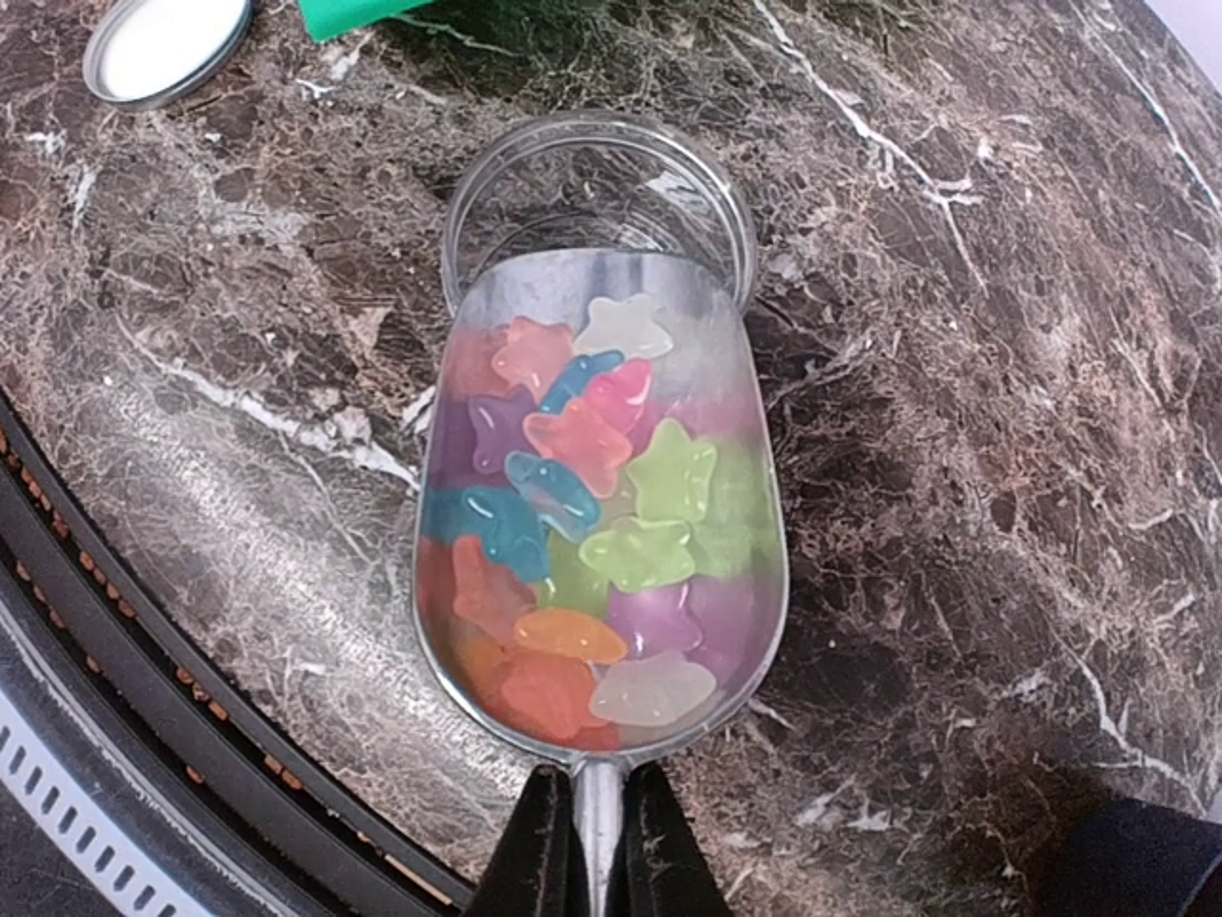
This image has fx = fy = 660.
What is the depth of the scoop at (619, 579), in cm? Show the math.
Physical size ~ 5.8 cm
Edges: (415, 579), (787, 579)
Size in the image = 787 - 415 = 372 px
Distance from the camera = focal length * physical size / size in the image = 660 * 5.8 / 372 = 10.3 cm
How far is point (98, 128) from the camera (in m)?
0.205
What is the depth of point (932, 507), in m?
0.228
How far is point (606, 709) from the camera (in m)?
0.089
